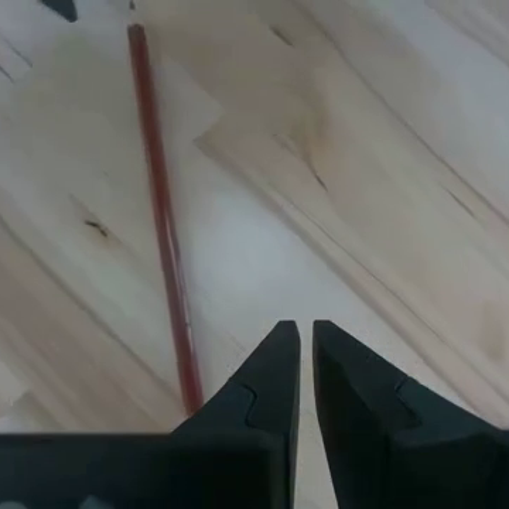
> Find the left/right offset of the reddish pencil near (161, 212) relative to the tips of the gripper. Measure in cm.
Left 4.9cm
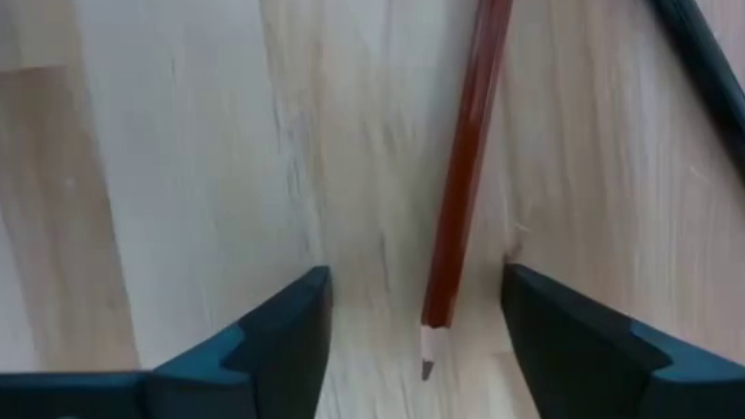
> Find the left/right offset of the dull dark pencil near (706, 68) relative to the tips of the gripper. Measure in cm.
Right 6.8cm
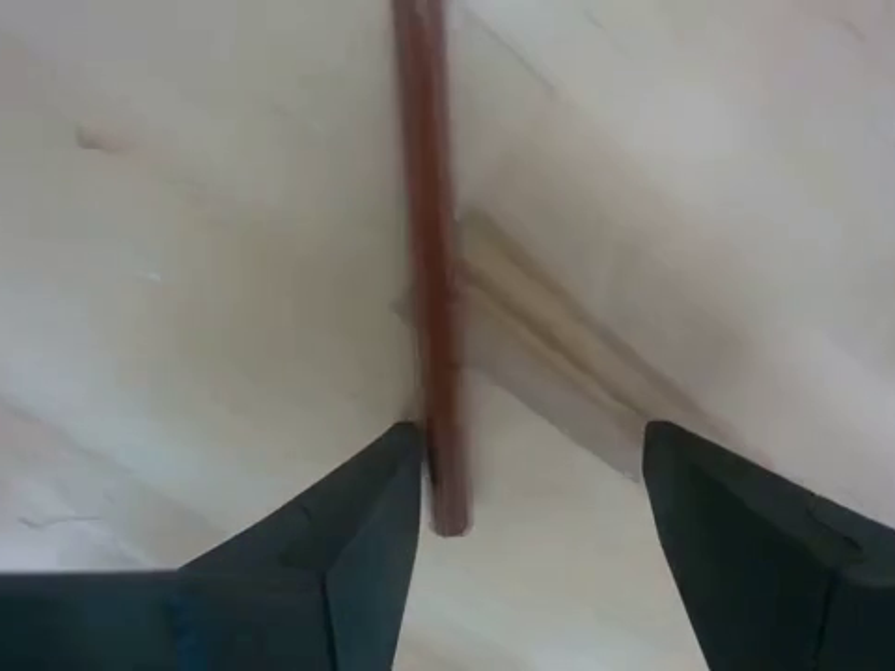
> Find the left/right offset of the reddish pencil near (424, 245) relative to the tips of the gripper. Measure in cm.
Left 1.8cm
